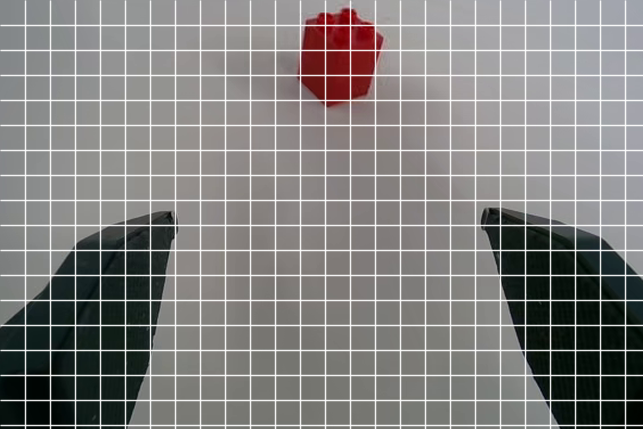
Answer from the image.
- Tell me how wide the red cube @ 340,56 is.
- 1.7 inches
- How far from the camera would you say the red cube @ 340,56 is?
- 9.2 inches
